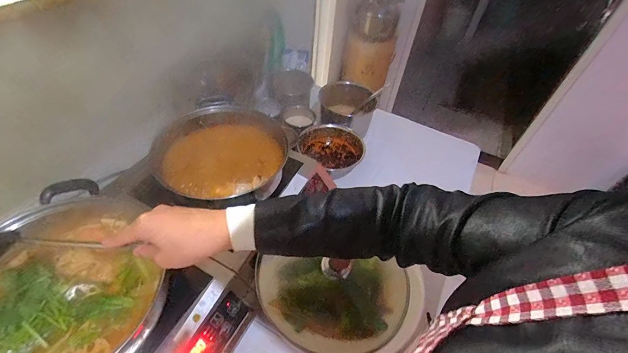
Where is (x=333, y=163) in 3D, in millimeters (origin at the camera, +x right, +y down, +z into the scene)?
(56, -39, 905)

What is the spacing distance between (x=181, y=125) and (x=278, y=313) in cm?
45.0

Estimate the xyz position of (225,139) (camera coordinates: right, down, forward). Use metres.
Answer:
(-0.196, -0.082, 0.686)

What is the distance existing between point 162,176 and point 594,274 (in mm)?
665

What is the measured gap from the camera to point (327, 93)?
3.535 ft

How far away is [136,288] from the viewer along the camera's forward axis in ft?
1.555

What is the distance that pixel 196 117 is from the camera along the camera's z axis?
0.706 m

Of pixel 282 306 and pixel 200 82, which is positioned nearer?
pixel 282 306

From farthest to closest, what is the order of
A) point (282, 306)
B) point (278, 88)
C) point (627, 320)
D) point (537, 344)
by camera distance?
1. point (278, 88)
2. point (282, 306)
3. point (537, 344)
4. point (627, 320)

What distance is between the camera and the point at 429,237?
326 millimetres

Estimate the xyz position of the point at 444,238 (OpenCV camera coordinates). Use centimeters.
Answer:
(13.1, 6.3, 31.4)

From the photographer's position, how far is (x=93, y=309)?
1.483ft

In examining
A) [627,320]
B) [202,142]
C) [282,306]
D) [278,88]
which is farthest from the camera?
[278,88]

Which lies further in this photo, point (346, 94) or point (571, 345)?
point (346, 94)

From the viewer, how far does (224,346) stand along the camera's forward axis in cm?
51.8

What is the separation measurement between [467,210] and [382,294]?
372 mm

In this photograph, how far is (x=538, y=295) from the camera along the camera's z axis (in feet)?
0.722

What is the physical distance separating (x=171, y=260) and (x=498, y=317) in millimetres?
308

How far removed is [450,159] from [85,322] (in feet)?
3.875

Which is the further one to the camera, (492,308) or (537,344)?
(492,308)

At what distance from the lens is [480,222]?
292 millimetres

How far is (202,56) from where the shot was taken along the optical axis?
3.312 feet

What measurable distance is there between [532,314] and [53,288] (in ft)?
1.957
